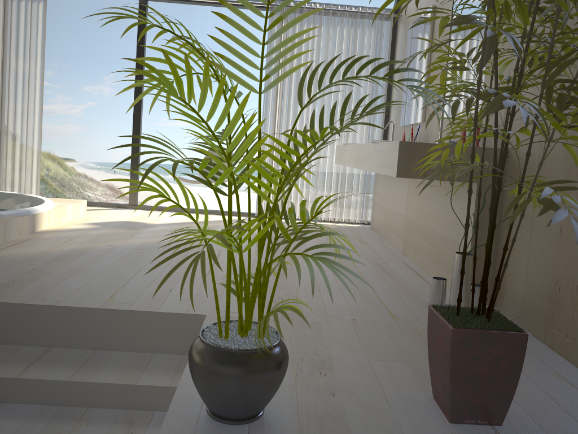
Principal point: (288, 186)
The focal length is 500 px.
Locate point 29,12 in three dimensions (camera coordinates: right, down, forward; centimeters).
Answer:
(-244, -165, 471)

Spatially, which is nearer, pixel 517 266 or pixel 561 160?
pixel 561 160

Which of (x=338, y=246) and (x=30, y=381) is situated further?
(x=30, y=381)

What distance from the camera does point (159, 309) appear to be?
6.73 feet

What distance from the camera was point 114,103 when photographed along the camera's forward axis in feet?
46.9

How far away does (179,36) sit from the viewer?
3.77 ft

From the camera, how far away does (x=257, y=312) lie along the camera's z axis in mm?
2106

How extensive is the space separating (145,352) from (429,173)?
1511 millimetres

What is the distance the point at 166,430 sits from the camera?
120cm

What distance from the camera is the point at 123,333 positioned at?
6.63 feet

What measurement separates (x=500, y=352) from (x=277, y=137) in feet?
12.4

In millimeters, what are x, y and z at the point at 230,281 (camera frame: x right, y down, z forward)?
(-149, 238, 1258)

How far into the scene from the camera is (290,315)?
2102mm

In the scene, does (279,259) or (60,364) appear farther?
(60,364)

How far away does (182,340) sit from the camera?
203 centimetres

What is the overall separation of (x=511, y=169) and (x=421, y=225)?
0.96 m

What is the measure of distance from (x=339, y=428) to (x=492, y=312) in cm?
50

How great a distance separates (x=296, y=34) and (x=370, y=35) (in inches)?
152

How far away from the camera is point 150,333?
2.03m

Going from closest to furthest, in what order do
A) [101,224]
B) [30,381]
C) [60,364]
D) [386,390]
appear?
1. [386,390]
2. [30,381]
3. [60,364]
4. [101,224]

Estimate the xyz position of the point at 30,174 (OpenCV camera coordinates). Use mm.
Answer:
(-2499, -122, 4836)

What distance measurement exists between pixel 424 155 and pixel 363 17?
281cm

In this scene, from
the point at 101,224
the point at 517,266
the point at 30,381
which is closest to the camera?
the point at 30,381
